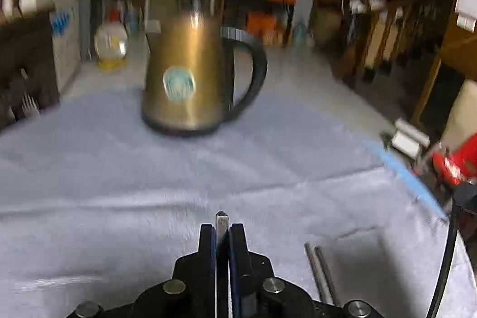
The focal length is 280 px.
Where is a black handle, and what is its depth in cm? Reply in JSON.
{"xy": [238, 37], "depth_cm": 42.6}
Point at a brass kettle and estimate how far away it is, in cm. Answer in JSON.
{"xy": [191, 67], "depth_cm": 41.4}
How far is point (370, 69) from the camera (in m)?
2.732
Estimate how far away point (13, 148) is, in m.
0.385
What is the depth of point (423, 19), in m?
2.422
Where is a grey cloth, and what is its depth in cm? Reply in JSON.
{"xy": [80, 204], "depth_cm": 32.4}
